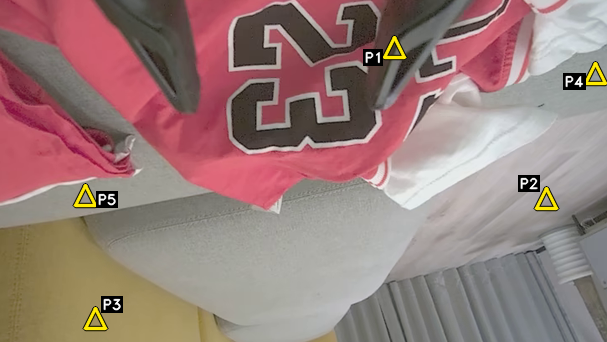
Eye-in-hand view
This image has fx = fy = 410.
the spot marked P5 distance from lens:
360 millimetres.
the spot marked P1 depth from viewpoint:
86 millimetres.
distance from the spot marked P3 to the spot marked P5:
348 millimetres.
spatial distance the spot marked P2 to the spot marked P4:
2182 millimetres.
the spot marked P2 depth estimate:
2246 millimetres.
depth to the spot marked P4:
343 millimetres.
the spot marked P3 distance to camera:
622 millimetres.
